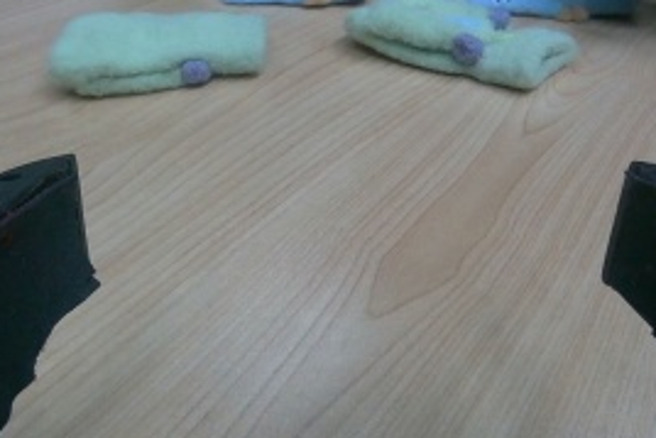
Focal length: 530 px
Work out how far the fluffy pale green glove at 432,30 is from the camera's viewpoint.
11.2 inches
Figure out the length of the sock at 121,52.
4.1 inches
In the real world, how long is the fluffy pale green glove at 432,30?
4.4 inches
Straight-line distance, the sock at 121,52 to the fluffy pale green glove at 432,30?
6.4 inches
